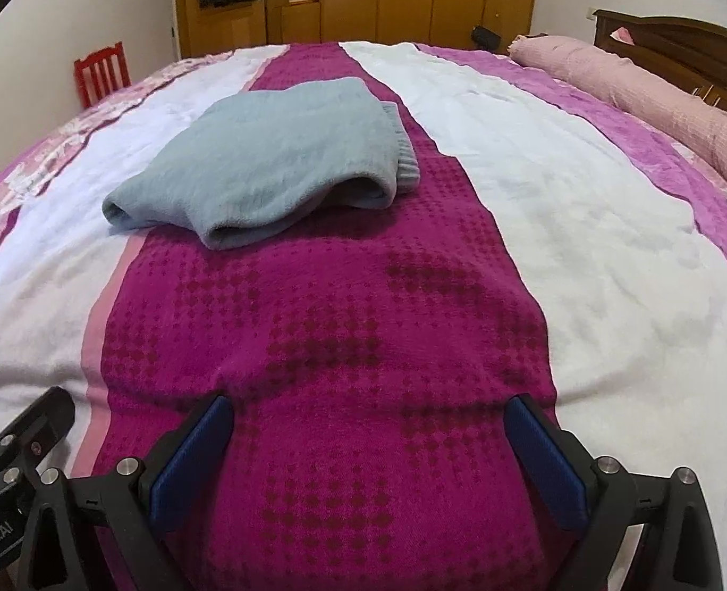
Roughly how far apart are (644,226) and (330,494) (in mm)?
252

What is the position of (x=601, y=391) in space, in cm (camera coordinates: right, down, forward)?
(8.5, 3.4, 9.1)

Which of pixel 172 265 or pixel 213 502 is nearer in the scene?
pixel 213 502

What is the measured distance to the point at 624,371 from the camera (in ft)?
0.313

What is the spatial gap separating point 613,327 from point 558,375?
0.042 m

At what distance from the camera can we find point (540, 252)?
13.7 cm

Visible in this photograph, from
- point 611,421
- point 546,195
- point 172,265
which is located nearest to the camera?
point 611,421

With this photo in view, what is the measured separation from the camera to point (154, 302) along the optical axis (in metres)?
0.108

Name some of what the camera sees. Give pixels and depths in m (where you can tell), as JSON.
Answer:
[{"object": "wooden headboard", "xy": [689, 40]}, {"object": "bedspread", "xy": [327, 327], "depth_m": 0.103}, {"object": "rolled pink blanket", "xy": [689, 120]}]

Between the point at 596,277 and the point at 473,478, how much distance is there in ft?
0.370

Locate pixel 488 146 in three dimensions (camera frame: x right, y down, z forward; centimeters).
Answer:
(9.3, -11.3, 21.7)

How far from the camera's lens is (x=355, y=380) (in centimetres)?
9.3

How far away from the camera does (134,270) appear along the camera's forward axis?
0.120m

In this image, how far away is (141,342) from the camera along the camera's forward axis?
0.317 feet

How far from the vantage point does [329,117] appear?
0.544 feet

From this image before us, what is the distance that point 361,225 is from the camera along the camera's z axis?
13.9cm

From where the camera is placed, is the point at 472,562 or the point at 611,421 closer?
the point at 472,562

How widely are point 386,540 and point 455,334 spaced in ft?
0.220
